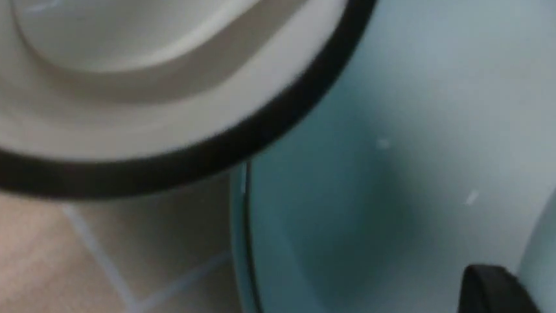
Tell me the distance between the camera and the spot at pixel <142, 102>. No need to be exact. Looks like 15 cm.
What's the camera's distance to the spot at pixel <401, 83>? No need to be exact. The spot at pixel <401, 83> sits about 16 cm away.
How much distance separates the camera from the spot at pixel <132, 85>? No need to be exact. 14 cm or so.
What distance separates the spot at pixel <198, 102> from the camera? No need to be exact. About 15 cm from the camera.
